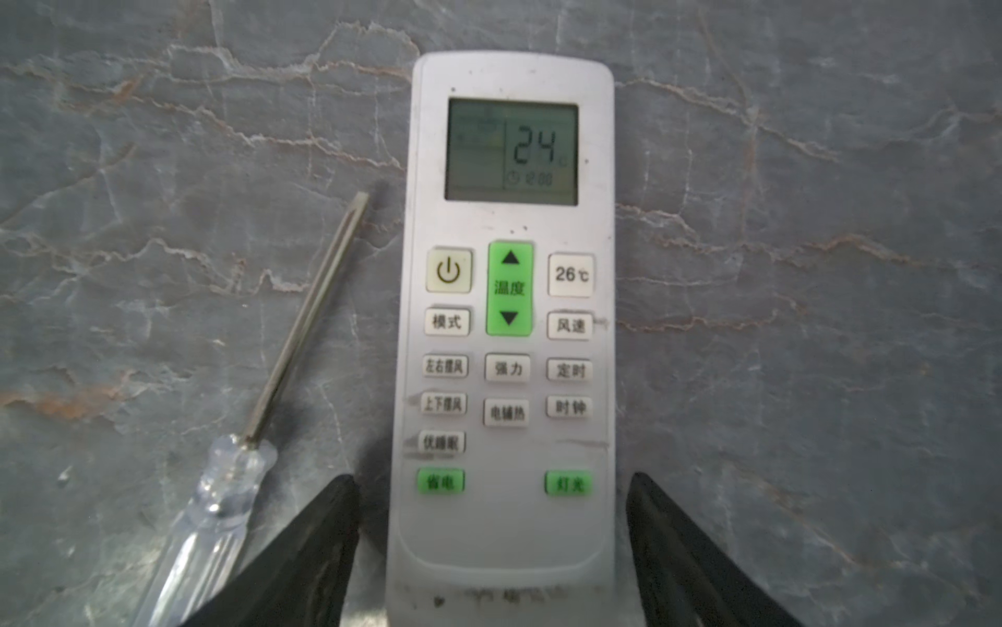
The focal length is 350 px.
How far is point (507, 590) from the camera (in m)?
0.09
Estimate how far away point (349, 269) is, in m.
0.11
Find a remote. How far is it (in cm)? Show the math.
Pixel: (509, 336)
Edges: (399, 338), (614, 339)
Apparent span = √((614 − 399)² + (339 − 338)²) = 215 px
Actual span ≈ 5.5 cm
Depth = focal length × actual span ÷ apparent span = 350 × 5.5 ÷ 215 = 9.0 cm
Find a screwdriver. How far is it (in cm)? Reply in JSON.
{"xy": [300, 325], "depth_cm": 9.7}
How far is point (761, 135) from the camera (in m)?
0.11
